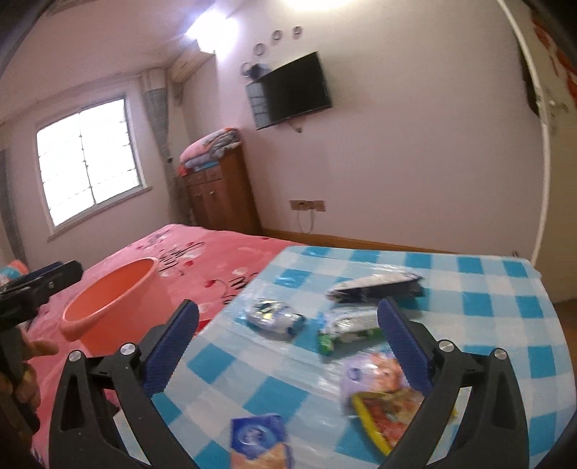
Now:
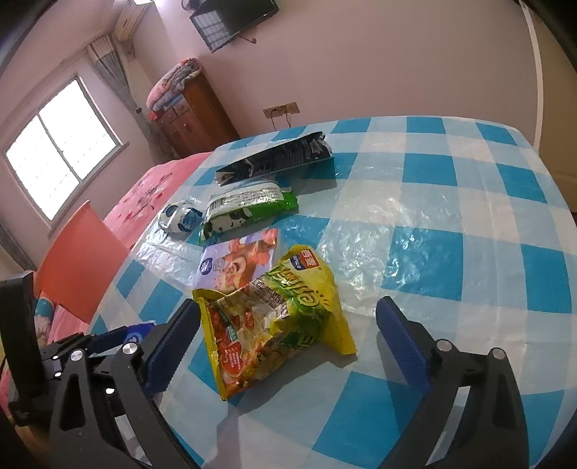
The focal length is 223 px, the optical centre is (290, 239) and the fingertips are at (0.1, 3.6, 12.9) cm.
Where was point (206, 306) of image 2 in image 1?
[362, 402]
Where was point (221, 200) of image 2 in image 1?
[346, 319]
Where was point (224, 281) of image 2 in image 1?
[378, 385]
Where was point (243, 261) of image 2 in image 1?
[390, 371]
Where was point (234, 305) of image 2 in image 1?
[400, 399]
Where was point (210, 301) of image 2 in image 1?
[368, 399]
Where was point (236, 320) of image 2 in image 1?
[398, 409]
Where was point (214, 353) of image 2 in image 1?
[376, 433]
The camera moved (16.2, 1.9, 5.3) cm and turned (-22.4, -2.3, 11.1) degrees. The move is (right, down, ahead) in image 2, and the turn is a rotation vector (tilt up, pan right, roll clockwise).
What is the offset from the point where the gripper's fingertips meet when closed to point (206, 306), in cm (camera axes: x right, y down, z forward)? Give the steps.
Match in image 1: (362, 402)
Lens distortion: too large to triangulate
Estimated depth ~ 15.0 cm
Right of the camera ~ -6.2 cm
Down from the camera ~ 5.0 cm
From the fingertips = (right, down, depth) - fingertips = (-6.2, 5.0, 15.0) - (0.1, 3.6, 12.9) = (-6.3, 1.4, 2.1) cm
If I closed now, would that point be between the fingertips? no
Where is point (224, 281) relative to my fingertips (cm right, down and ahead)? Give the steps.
Match in image 1: (378, 385)
Lens distortion: too large to triangulate
Estimated depth ~ 15.6 cm
Right of the camera ~ -4.8 cm
Down from the camera ~ 3.1 cm
From the fingertips = (right, down, depth) - fingertips = (-4.8, 3.1, 15.6) - (0.1, 3.6, 12.9) = (-4.9, -0.5, 2.7) cm
If I closed now, would that point be between the fingertips? no
